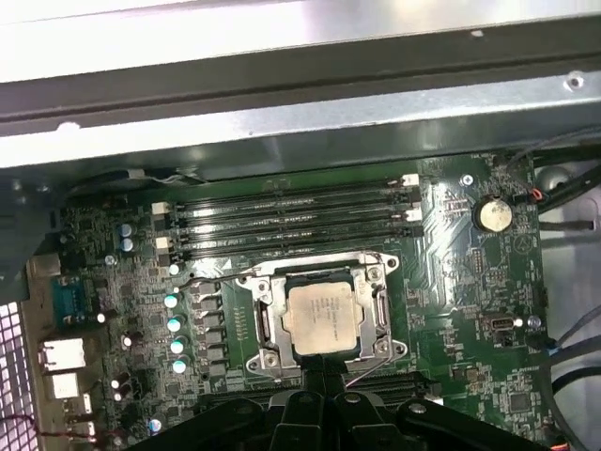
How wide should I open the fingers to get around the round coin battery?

Roughly 2.4 centimeters.

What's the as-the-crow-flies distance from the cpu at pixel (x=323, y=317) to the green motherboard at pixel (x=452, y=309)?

Roughly 8.5 centimeters.

